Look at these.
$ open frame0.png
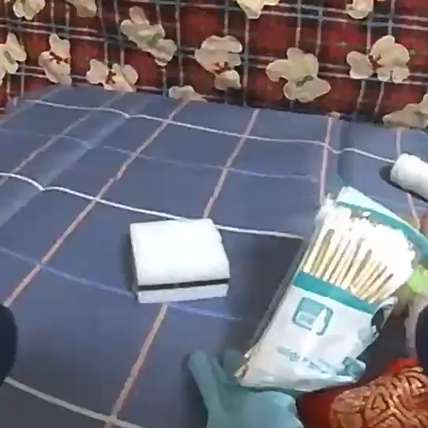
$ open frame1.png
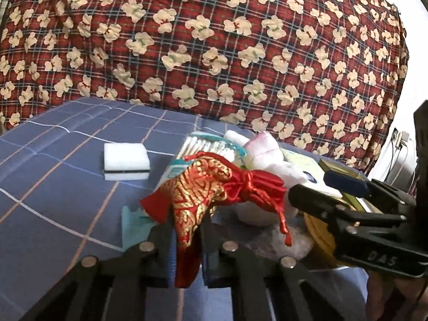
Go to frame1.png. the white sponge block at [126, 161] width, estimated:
0.057 m
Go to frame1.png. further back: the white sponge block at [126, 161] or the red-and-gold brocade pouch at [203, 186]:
the white sponge block
